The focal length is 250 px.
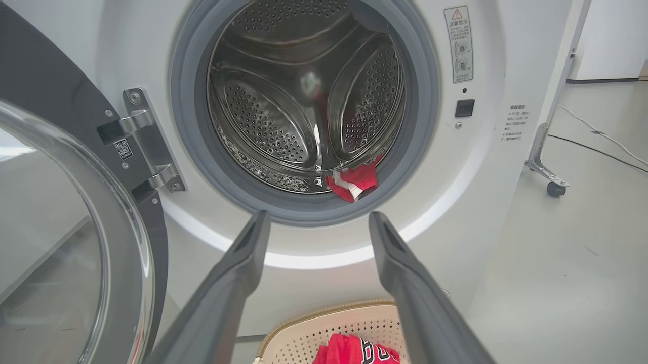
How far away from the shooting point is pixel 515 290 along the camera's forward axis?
0.612m

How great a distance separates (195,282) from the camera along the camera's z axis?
0.407 m

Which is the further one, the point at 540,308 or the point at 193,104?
the point at 540,308

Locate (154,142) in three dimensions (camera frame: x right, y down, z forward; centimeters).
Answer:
(-21.1, -6.3, 30.1)

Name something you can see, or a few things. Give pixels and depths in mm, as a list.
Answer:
- white washing machine [480, 212]: 347 mm
- cream basket [314, 329]: 418 mm

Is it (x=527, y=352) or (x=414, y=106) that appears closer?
(x=414, y=106)

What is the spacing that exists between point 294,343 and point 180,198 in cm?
30.0

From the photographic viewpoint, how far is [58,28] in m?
0.224

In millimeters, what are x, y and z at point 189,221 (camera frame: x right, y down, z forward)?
(-191, 40, 345)

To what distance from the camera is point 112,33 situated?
0.236m

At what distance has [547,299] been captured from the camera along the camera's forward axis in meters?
0.600

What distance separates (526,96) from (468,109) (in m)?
0.058

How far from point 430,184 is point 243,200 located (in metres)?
0.256

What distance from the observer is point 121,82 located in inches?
10.36

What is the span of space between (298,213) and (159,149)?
0.639 feet

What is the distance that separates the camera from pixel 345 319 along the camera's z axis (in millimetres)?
418

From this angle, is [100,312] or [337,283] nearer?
[100,312]

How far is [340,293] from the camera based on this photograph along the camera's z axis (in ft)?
1.336
